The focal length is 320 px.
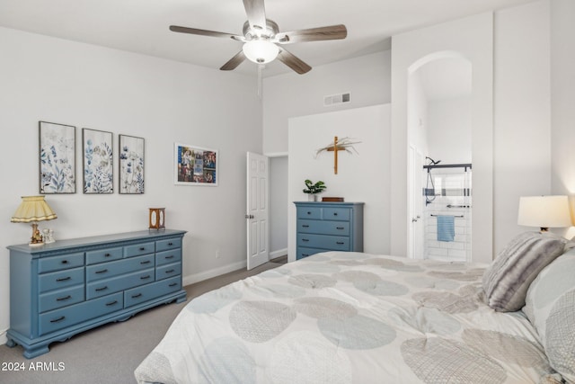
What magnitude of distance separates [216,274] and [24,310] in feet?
8.23

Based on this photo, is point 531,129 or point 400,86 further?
point 400,86

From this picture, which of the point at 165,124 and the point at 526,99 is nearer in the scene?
the point at 526,99

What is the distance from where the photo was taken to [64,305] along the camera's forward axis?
2.77 metres

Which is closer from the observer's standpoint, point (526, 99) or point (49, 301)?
point (49, 301)

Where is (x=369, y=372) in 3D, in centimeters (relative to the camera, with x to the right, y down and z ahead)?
(28, 61, 108)

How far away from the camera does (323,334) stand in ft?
4.16

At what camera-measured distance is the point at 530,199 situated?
2.67m

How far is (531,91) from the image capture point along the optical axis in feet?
10.5

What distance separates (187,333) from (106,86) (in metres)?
3.23

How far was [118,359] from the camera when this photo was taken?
250cm

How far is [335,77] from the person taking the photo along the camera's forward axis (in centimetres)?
506

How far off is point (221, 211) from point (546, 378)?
4.45 m

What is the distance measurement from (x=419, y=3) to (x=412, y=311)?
9.87 feet

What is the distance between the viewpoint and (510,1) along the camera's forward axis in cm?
319

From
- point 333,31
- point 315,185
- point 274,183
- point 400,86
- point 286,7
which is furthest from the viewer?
point 274,183

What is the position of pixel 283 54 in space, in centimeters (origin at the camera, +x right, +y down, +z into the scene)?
(-4, -126, 291)

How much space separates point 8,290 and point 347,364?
3.26 m

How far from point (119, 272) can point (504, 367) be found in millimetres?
3233

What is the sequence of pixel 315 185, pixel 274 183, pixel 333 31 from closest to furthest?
pixel 333 31 → pixel 315 185 → pixel 274 183

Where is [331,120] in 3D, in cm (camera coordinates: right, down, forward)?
(66, -105, 470)

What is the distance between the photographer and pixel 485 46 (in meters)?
3.41

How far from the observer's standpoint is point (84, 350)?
8.66 ft
